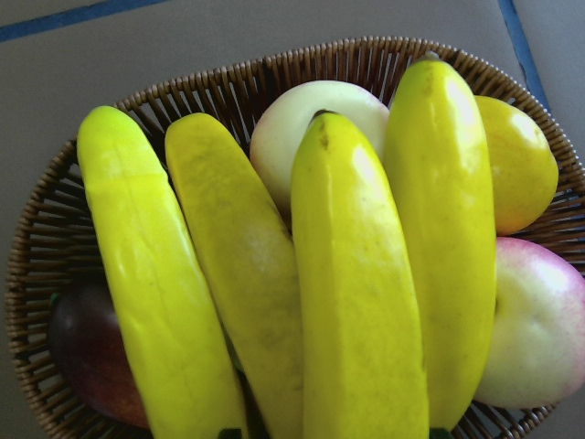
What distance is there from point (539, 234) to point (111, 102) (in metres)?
0.27

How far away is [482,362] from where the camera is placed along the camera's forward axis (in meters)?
0.16

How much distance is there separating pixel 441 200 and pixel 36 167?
9.51 inches

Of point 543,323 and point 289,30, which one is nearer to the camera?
point 543,323

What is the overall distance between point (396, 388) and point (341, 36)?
0.23 meters

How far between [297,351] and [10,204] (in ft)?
0.70

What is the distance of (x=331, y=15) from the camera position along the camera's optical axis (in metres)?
0.28

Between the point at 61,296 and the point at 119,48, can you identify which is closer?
the point at 61,296

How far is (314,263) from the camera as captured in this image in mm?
138

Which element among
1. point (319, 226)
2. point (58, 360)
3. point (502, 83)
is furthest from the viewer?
point (502, 83)

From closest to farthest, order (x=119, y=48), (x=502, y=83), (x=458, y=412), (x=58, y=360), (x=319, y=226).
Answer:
1. (x=319, y=226)
2. (x=458, y=412)
3. (x=58, y=360)
4. (x=502, y=83)
5. (x=119, y=48)

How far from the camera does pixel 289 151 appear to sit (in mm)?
188

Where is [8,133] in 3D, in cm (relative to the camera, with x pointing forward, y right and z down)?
(26.4, -17.9, -5.3)

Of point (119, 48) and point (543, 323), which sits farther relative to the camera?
point (119, 48)

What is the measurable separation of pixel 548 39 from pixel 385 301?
25.4cm

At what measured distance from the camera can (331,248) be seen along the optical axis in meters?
0.14

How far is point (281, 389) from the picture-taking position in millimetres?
154

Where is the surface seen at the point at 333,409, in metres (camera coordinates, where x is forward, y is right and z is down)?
(0.124, 0.012, 0.056)

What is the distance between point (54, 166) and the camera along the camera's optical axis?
0.706ft

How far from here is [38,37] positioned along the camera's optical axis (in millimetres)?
270

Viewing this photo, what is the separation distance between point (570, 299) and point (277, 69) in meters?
0.18

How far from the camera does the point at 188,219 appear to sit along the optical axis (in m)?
0.17

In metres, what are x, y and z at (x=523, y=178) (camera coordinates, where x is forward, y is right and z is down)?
(0.192, 0.104, -0.018)
